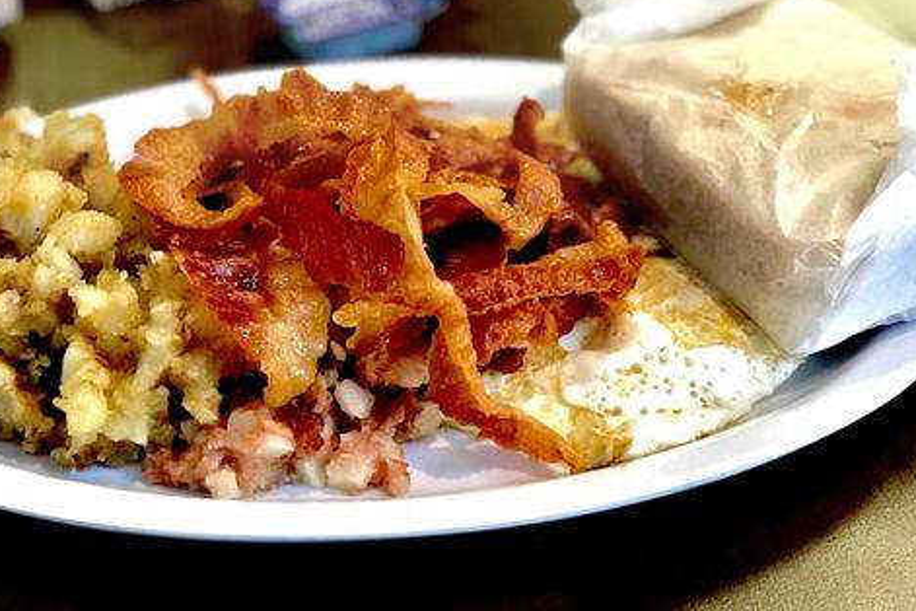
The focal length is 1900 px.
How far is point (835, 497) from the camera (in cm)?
51.4
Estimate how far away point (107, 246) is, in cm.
51.3
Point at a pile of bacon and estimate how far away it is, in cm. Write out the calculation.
Position in the image: (382, 246)
Edge pixels: (121, 176), (615, 304)
Size in the image = sqrt((615 - 121)**2 + (304 - 176)**2) = 510 px
Real size ~ 13.9 cm
Distance from the camera = focal length * real size / size in the image = 1900 * 13.9 / 510 = 51.8 cm
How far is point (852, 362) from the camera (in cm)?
52.4
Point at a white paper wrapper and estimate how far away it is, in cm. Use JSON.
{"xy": [763, 141], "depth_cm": 54.1}
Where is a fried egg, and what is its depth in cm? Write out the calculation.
Position in the image: (650, 366)
Edge pixels: (498, 397), (798, 359)
Size in the image = sqrt((798 - 498)**2 + (397 - 359)**2) = 302 px
Real size ~ 8.3 cm
Distance from the camera = focal length * real size / size in the image = 1900 * 8.3 / 302 = 52.2 cm
